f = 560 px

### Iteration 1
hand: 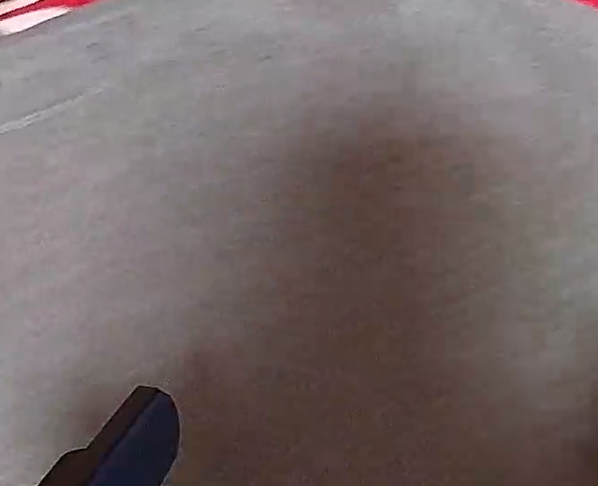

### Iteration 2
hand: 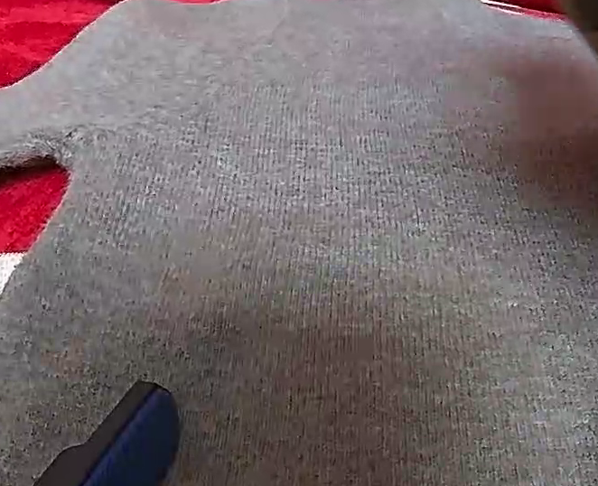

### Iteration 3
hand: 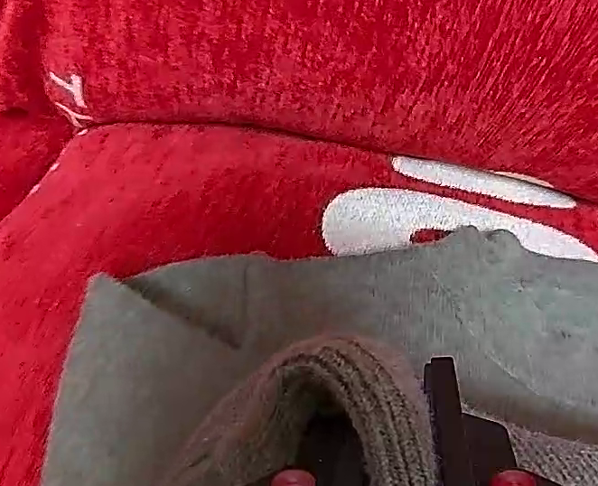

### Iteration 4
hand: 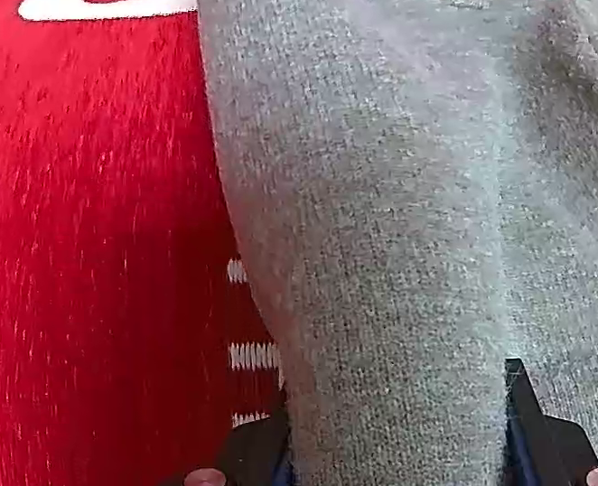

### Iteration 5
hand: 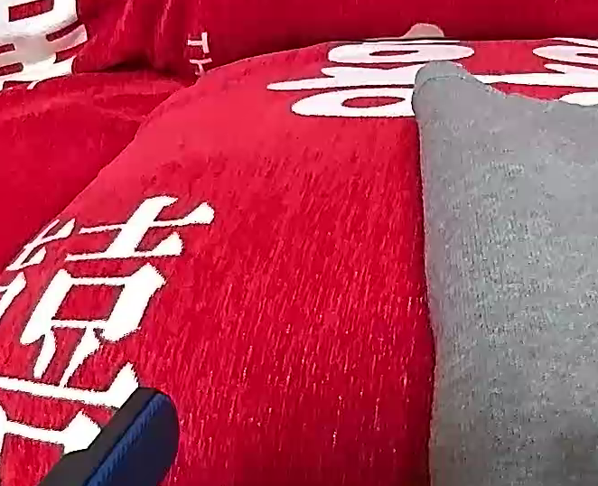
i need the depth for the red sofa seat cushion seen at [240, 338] 10 in, roughly.
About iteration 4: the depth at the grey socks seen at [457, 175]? Around 5 in.
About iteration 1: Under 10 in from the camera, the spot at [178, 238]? Yes.
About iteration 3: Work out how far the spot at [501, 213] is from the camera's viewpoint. 10 in.
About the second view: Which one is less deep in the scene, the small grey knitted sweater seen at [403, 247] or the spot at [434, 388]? The spot at [434, 388], it seems.
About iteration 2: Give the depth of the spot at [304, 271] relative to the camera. Around 6 in.
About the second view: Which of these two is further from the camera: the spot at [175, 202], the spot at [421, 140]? The spot at [421, 140] sits farther back.
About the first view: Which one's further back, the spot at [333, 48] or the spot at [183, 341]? I think the spot at [333, 48].
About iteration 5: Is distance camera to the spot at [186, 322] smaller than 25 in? Yes.
